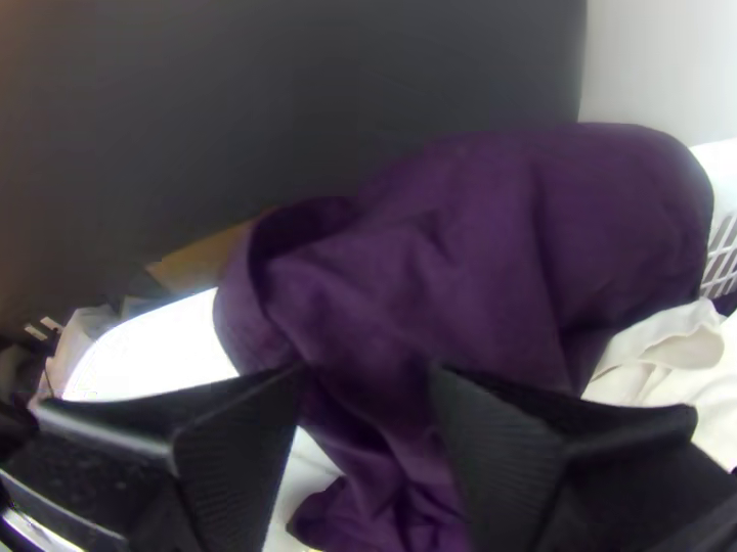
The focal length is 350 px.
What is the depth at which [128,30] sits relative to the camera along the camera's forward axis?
33.3 cm

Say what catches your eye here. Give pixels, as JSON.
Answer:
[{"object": "big purple cloth", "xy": [483, 256]}]

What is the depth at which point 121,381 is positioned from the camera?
13.6 centimetres

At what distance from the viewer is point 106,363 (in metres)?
0.137

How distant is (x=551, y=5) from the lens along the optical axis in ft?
1.438

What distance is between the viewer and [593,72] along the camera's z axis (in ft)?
1.845

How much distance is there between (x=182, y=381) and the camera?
14.1 cm

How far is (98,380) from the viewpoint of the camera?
0.134m
